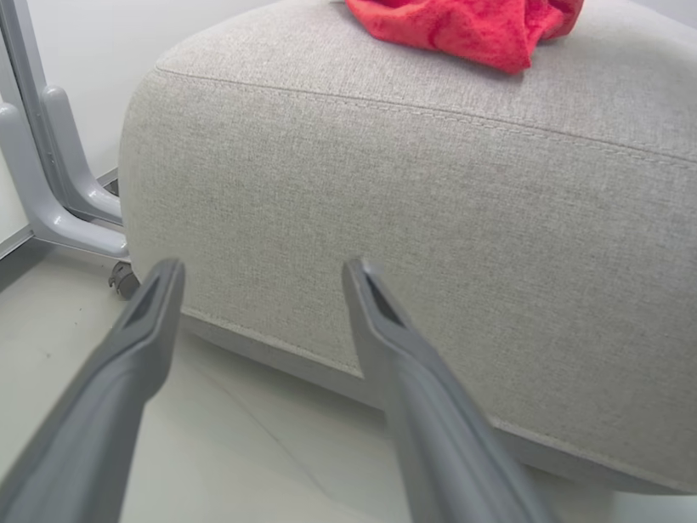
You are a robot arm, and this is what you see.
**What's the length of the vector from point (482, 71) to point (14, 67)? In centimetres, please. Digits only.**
52.8

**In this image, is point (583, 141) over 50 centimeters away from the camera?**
No.

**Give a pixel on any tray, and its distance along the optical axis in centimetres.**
Not in this picture.

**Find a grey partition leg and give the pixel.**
(38, 161)

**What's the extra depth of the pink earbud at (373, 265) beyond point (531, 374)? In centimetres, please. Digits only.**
Not in view.

